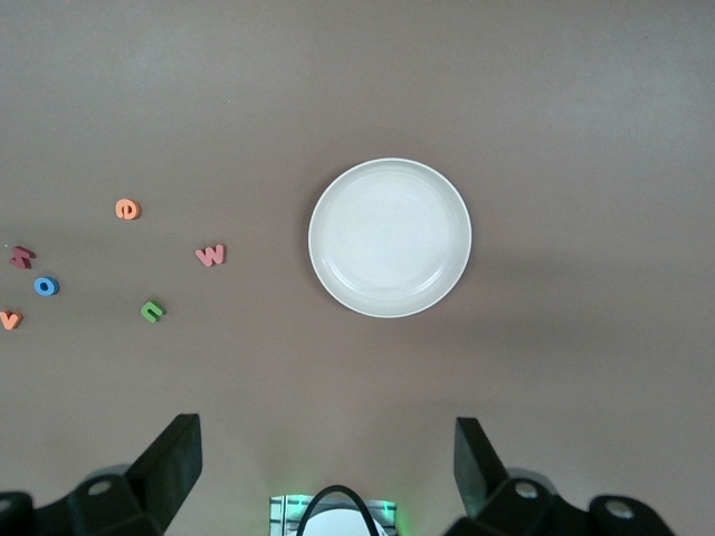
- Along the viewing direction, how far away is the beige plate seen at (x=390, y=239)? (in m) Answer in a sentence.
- Seen from the camera, the beige plate seen at (x=390, y=239) lies at a depth of 0.543 meters.
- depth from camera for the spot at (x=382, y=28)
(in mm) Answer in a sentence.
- The spot at (x=382, y=28) sits 479 millimeters from the camera.
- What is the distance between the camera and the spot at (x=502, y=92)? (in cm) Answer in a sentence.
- The estimated depth of the spot at (x=502, y=92) from the camera is 49.9 centimeters.
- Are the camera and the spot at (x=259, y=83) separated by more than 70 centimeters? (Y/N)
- N
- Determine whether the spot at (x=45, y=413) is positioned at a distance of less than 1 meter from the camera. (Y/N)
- Y
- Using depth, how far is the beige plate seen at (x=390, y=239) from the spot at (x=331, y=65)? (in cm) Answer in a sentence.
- Between the beige plate seen at (x=390, y=239) and the spot at (x=331, y=65), the distance is 21.4 centimeters.
